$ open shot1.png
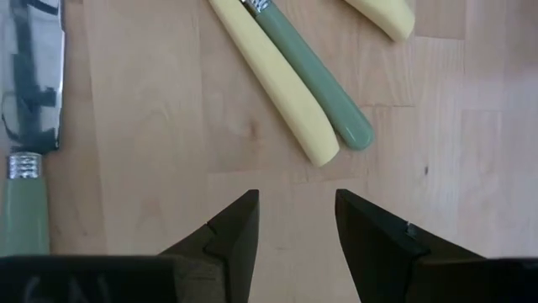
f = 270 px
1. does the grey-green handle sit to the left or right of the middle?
Right.
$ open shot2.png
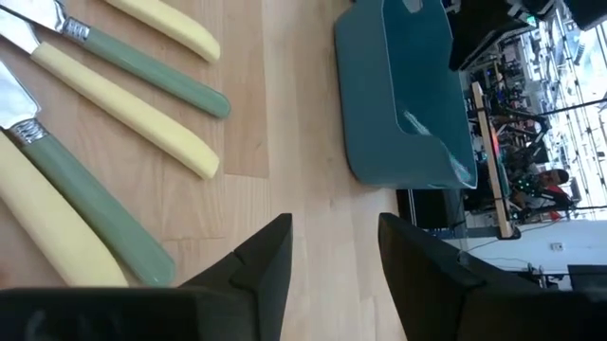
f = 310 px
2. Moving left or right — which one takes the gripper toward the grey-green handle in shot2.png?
Left.
